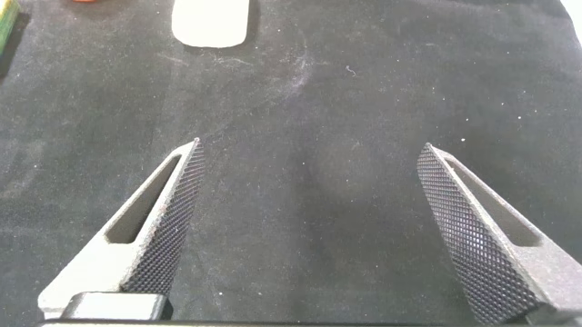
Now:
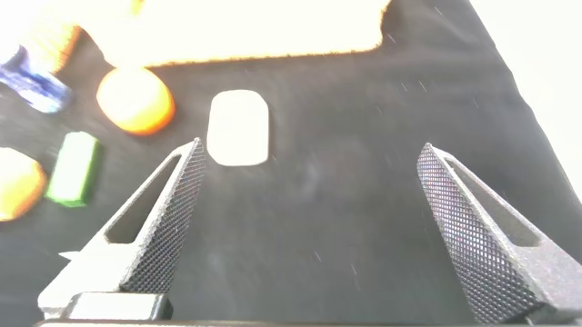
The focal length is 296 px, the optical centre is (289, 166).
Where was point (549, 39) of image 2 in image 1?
out of view
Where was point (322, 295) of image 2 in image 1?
[305, 208]
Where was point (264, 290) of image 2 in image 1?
[229, 197]
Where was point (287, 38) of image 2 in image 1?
out of view
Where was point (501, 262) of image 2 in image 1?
on the gripper
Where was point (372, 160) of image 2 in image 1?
[379, 57]
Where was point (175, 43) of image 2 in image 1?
out of view
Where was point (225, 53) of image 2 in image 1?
out of view
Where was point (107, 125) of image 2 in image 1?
out of view
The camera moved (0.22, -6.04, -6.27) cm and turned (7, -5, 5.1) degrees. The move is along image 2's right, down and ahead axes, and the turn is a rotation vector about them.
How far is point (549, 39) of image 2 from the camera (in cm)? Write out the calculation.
In image 1: out of view, so can't triangulate
Depth ≈ 37.3 cm
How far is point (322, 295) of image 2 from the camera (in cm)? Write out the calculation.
In image 1: (305, 208)
Lens distortion: small
With the camera's turn undone = (305, 208) rotated by (-7, 5, -5.1) degrees = (337, 243)
Disparity in y = 243 - 295 = -52 px
Pixels from centre = 243 - 166 = 77 px
Depth = (focal length · move down - pixels from centre · move ahead) / disparity = (296 · (-6.04) - 77 · (-6.27)) / (-52) = (-1787.84 - (-482.79)) / (-52) = -1305.05 / (-52) = 25.1 cm
